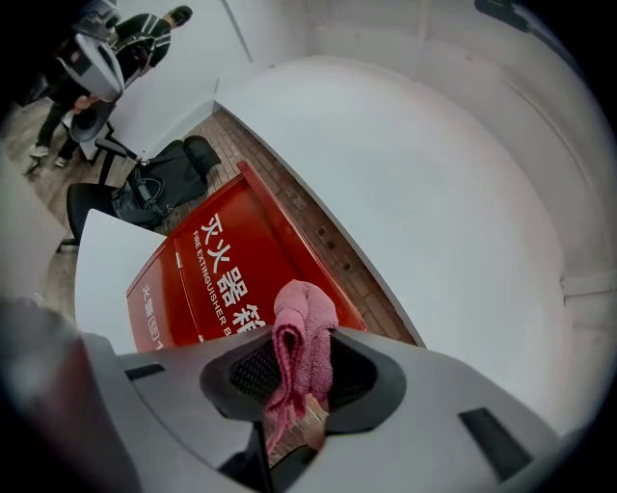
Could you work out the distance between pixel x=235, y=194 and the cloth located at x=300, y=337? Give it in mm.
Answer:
249 millimeters
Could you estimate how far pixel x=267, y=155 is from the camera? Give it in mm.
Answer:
855 millimeters
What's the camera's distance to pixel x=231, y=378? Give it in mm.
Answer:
47 millimeters
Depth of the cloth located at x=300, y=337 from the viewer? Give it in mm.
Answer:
81 millimeters
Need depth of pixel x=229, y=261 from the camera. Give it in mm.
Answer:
200 millimeters
